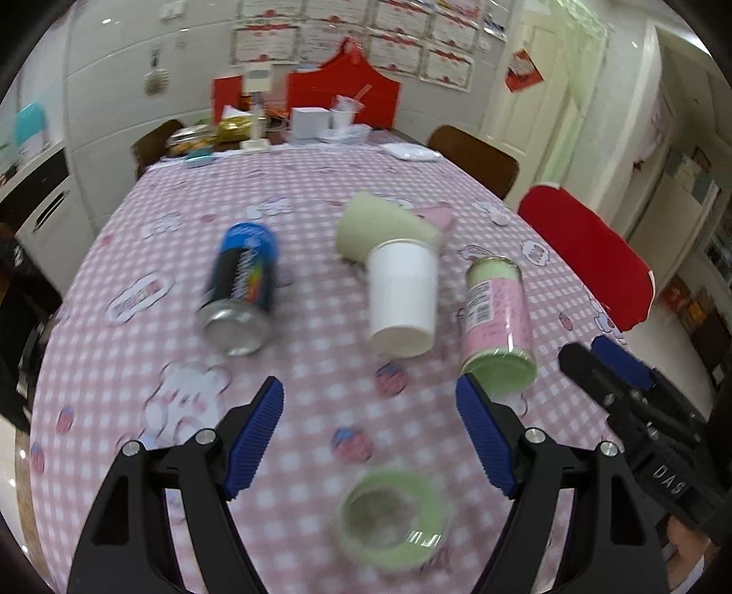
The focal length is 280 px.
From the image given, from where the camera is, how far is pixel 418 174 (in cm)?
58.8

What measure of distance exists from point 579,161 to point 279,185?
2.224m

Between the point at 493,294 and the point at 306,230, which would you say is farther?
the point at 306,230

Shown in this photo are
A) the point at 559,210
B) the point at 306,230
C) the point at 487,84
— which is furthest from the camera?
the point at 487,84

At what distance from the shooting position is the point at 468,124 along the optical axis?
1.197 meters

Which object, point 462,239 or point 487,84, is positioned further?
point 487,84

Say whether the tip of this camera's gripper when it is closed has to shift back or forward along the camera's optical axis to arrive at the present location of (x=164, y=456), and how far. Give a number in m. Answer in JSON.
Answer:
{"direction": "back", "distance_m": 0.067}

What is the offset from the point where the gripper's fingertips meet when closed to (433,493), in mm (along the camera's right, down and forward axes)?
(38, 76, 6)

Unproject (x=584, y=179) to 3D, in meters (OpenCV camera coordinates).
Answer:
(1.627, -0.947, 1.495)

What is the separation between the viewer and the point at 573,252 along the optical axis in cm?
57.4

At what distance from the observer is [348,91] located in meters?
0.776

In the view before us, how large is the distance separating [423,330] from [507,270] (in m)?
0.121

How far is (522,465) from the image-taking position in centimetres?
6.3

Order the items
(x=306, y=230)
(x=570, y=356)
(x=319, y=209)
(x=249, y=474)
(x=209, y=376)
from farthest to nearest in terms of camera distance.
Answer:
(x=319, y=209)
(x=306, y=230)
(x=209, y=376)
(x=570, y=356)
(x=249, y=474)

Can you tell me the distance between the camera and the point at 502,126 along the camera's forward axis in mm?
1756

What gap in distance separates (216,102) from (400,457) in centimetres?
110.5

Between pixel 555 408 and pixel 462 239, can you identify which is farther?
pixel 462 239

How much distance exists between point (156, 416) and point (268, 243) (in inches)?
7.20

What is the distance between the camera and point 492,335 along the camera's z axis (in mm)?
202

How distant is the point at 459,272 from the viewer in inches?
13.89

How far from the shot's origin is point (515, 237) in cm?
45.8

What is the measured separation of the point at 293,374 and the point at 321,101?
957mm

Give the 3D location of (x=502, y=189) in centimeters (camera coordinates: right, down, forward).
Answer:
(39.3, -34.0, 71.1)

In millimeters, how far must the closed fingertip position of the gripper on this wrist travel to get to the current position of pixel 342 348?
119

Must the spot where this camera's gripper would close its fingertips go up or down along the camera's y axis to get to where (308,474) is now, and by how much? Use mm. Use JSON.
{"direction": "down", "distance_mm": 83}

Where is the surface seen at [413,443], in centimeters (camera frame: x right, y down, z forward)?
(3.5, 10.5, 19.6)

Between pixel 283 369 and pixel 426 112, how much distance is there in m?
1.355
